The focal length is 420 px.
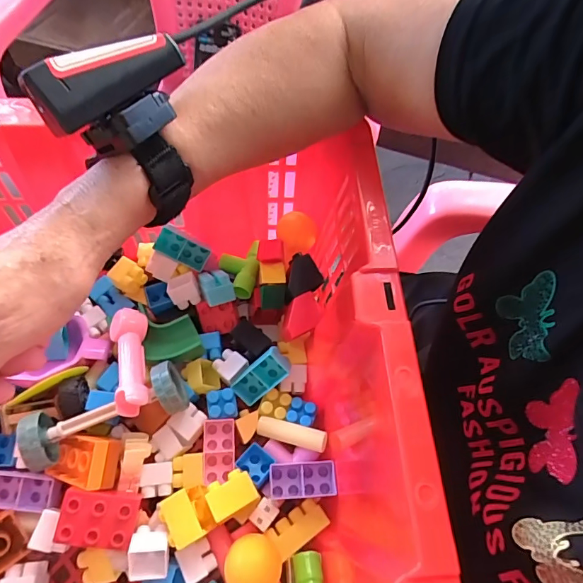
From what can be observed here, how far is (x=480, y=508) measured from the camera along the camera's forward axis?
0.264 m

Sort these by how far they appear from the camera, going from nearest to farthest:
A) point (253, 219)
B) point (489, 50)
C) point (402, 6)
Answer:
point (489, 50) → point (402, 6) → point (253, 219)

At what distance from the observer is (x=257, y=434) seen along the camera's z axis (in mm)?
338

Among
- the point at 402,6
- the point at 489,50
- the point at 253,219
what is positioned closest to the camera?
the point at 489,50

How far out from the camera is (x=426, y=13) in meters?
0.243

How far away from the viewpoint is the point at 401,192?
3.780ft

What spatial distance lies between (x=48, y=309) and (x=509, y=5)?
269 millimetres

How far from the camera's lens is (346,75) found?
261mm

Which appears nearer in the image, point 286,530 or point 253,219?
point 286,530

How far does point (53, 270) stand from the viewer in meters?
0.195

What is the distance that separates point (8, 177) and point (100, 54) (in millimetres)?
200

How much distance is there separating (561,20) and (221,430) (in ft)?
1.093

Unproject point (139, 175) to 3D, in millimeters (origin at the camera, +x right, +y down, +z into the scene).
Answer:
(-78, -59, 216)

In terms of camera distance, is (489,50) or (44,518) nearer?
(489,50)

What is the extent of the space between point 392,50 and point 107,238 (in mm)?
198

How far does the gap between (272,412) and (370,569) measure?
0.416 feet

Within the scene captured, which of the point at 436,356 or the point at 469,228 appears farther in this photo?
the point at 469,228

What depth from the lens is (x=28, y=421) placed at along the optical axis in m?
0.296

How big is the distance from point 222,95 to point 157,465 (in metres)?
0.259

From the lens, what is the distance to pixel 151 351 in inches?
13.67

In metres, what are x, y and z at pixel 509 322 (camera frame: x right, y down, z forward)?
(0.138, 0.020, 0.269)

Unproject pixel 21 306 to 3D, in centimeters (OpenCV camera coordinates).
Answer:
(-12.0, 0.7, 18.9)

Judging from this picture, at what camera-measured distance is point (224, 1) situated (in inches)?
26.52
